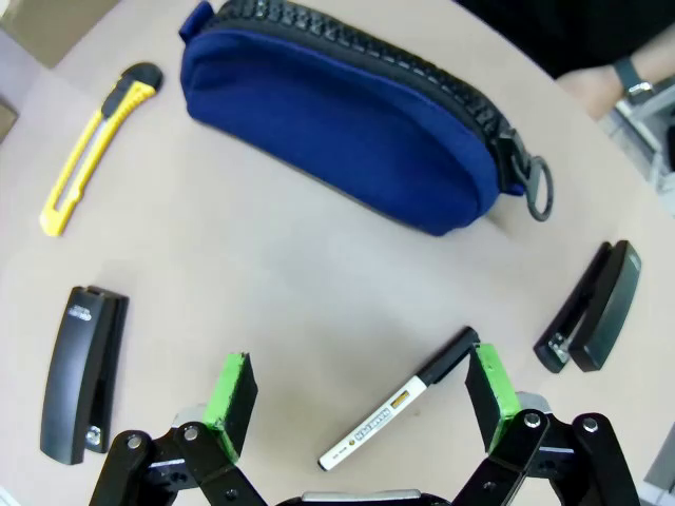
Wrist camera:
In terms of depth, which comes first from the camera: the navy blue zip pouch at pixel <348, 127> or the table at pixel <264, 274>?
The navy blue zip pouch is nearer the lens.

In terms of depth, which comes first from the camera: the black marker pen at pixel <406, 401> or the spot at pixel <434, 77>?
The spot at pixel <434, 77> is nearer the lens.

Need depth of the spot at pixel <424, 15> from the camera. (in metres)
About 0.276 metres from the camera.

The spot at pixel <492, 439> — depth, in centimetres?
Its depth is about 9.9 centimetres.

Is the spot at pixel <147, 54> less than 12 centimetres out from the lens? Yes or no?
No.

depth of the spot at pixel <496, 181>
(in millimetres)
Looks like 192 millimetres.

